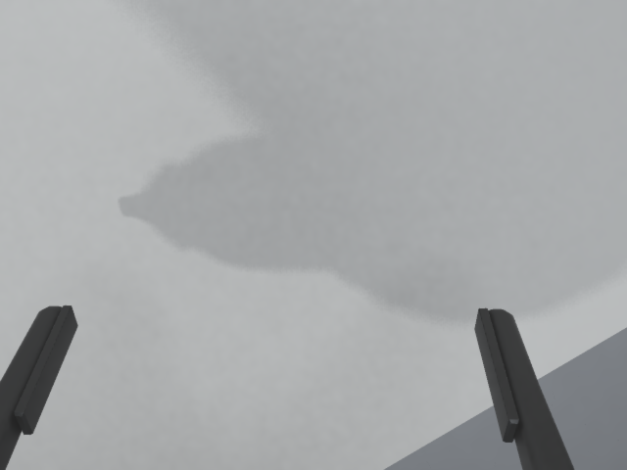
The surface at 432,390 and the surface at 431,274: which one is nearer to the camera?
surface at 431,274
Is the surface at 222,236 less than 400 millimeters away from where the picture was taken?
Yes.
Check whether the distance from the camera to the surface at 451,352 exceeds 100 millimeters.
Yes.
